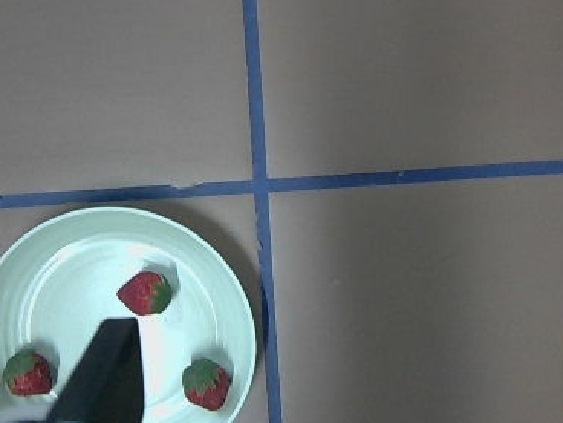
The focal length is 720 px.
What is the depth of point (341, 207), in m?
0.51
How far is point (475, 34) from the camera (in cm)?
49.7
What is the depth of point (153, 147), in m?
0.51
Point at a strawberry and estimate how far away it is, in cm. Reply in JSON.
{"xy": [207, 382], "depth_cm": 49.1}
